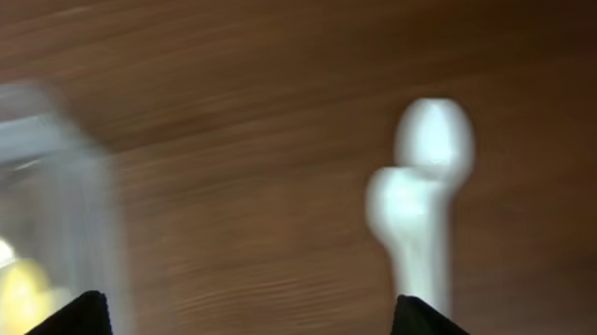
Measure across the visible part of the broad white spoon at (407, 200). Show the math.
Physical span ≈ 5.4 cm
Opposite edges: (367, 195), (448, 207)
Apparent span = √((448 − 367)² + (207 − 195)²) = 82 px
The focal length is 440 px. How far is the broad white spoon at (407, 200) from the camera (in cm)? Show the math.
Distance = focal length × physical span / apparent span = 440 × 5.4 / 82 = 29.0 cm
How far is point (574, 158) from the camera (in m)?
0.297
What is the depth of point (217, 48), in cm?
33.9
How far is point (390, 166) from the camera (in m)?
0.305
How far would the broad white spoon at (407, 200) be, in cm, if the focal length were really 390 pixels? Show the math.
Distance = focal length × physical span / apparent span = 390 × 5.4 / 82 = 25.7 cm
